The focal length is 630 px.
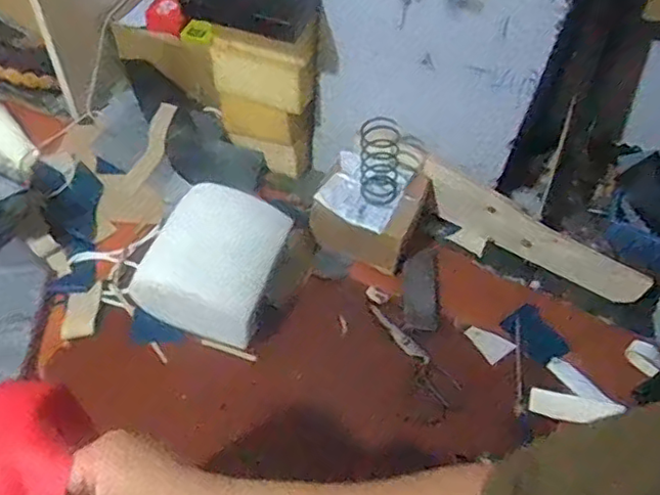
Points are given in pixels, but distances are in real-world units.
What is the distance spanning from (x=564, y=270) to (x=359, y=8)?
52.1 centimetres

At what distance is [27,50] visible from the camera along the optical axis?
3.933 ft

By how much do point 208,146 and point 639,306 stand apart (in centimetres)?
76.6

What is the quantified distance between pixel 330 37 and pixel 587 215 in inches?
20.85

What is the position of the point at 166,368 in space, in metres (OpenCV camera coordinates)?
(-0.233, 0.173, 0.902)

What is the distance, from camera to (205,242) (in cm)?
88.0

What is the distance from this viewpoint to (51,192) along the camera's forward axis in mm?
1077

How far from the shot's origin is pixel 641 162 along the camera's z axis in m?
1.07

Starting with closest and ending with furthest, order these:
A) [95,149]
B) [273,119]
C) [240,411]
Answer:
[240,411] < [273,119] < [95,149]

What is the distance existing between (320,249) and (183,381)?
298 millimetres

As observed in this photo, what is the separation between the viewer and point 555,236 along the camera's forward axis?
39.27 inches

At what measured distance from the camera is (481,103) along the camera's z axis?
926 mm

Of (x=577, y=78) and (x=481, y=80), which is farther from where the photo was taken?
(x=577, y=78)

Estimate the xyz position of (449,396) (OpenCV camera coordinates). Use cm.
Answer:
(17.3, 21.6, 91.0)

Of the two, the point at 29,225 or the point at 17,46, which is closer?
the point at 29,225

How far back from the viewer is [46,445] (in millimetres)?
407

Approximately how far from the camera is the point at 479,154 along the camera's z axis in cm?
99.9

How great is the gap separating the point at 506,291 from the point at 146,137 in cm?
68.1

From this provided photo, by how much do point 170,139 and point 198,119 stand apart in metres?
0.06

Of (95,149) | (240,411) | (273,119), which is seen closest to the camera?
(240,411)

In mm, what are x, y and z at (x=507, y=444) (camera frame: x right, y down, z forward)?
(247, 275, 876)

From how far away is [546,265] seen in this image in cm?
102.6

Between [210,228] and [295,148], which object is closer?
[210,228]
